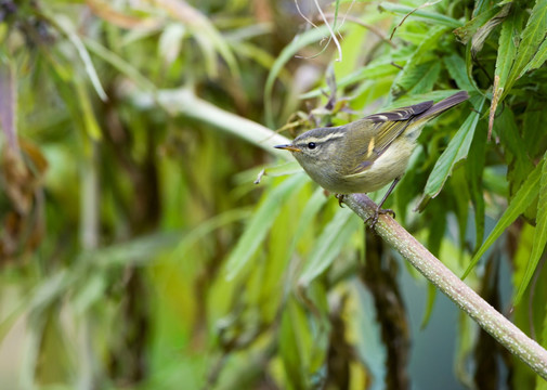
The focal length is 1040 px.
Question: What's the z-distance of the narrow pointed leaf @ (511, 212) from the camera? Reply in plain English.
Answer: The distance from the camera to the narrow pointed leaf @ (511, 212) is 45.6 cm.

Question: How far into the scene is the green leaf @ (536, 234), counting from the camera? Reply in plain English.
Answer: The photo places the green leaf @ (536, 234) at a depth of 43.1 cm.

